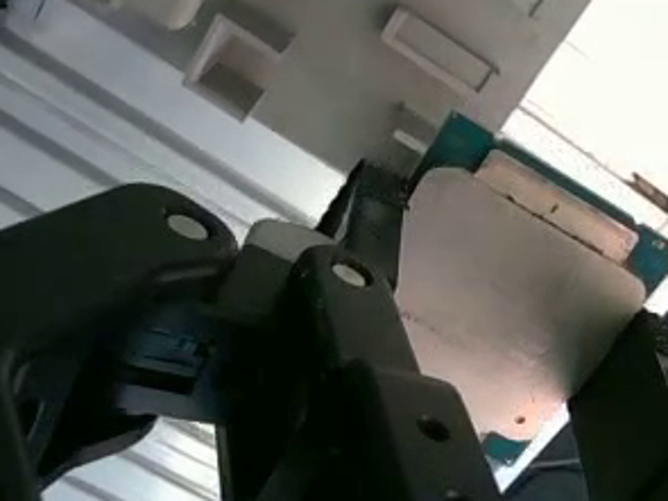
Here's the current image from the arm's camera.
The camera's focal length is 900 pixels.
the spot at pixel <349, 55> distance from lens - 445 millimetres
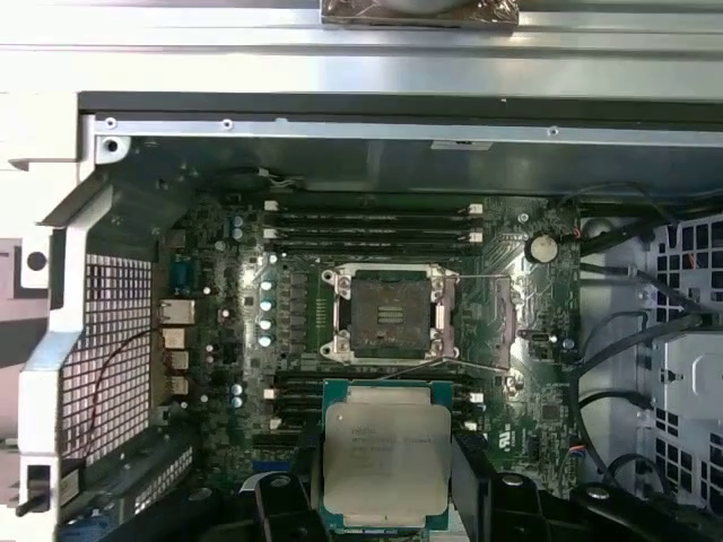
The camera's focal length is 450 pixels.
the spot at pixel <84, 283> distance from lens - 204 millimetres
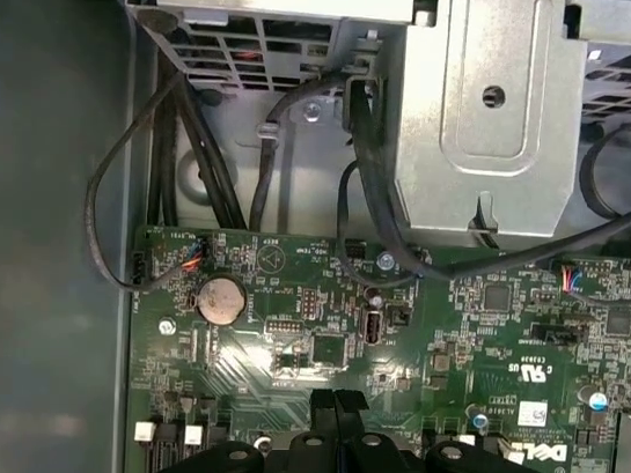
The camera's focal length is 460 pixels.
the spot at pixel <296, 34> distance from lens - 135 millimetres
